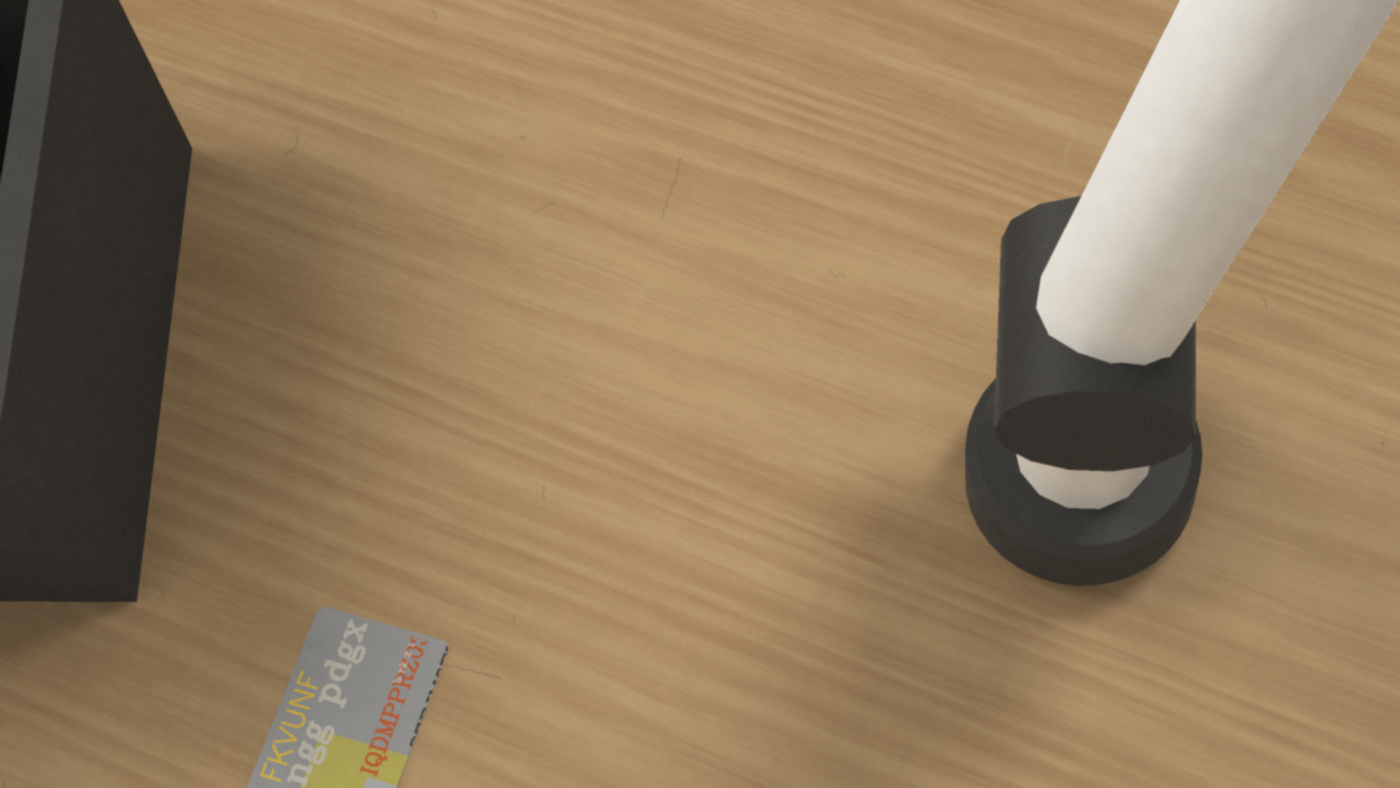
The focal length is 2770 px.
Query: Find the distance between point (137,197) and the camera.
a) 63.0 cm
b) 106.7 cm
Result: b
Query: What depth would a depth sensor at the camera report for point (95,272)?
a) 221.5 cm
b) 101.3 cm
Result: b
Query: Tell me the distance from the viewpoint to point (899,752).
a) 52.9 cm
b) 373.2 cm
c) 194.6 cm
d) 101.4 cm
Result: d
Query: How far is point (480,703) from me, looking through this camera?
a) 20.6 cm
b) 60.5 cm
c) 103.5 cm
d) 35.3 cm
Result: c
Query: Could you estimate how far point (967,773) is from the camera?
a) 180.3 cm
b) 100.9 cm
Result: b
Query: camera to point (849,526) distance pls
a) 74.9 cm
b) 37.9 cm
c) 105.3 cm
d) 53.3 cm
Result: c
